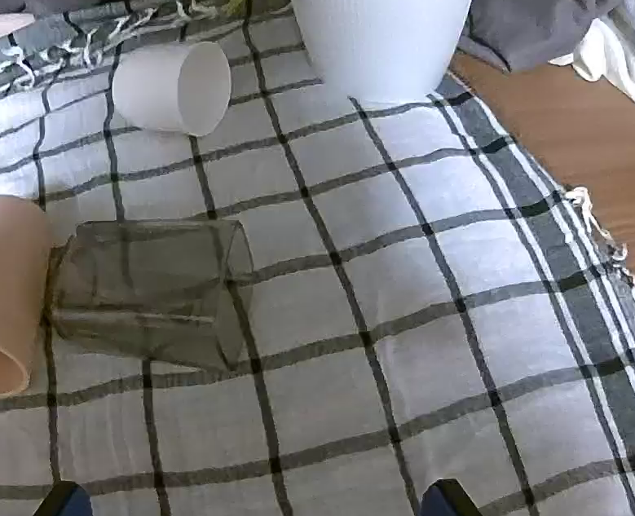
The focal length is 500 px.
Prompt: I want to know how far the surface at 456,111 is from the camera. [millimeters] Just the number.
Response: 355

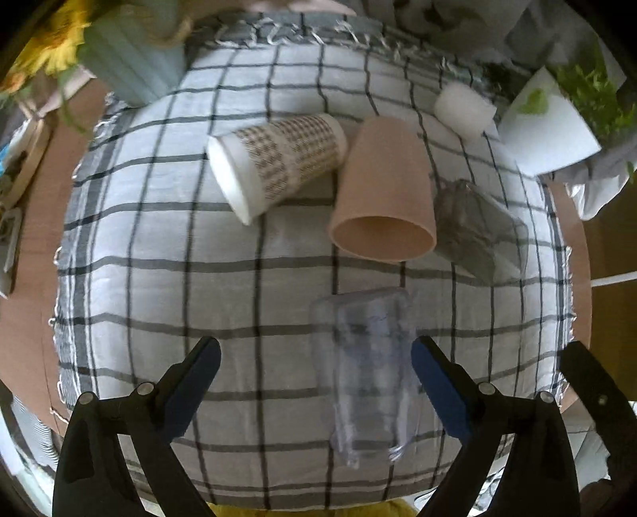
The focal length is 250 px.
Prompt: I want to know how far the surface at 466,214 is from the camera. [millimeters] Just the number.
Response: 162

